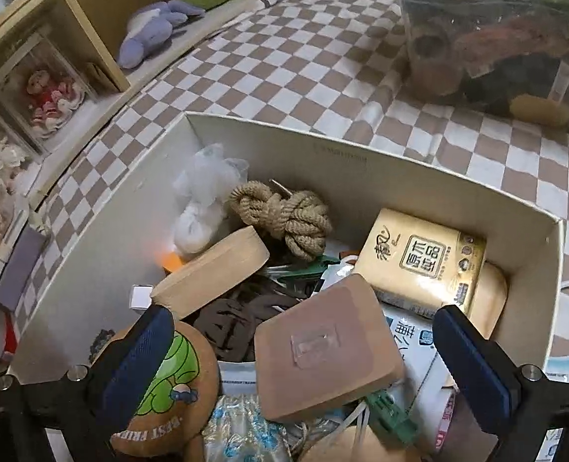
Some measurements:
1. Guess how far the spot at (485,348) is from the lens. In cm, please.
Approx. 7.3 centimetres
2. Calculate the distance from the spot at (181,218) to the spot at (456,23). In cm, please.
Approx. 32.2 centimetres
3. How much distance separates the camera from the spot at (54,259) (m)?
Approx. 0.333 metres
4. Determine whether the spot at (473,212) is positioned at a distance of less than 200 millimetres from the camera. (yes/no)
Yes
